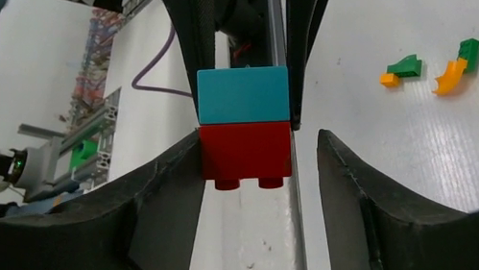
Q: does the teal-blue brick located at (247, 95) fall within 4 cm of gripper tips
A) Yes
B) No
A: A
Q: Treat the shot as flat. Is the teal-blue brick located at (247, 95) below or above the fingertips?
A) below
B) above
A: B
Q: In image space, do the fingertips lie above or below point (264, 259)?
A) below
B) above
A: B
